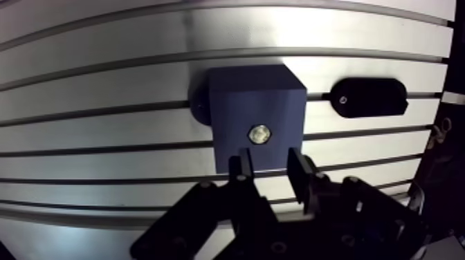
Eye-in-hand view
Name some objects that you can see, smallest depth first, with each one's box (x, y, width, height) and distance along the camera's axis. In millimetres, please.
- blue box: [208, 64, 99, 110], 195 mm
- black plastic part: [189, 78, 22, 48], 256 mm
- black plastic part: [329, 77, 79, 41], 257 mm

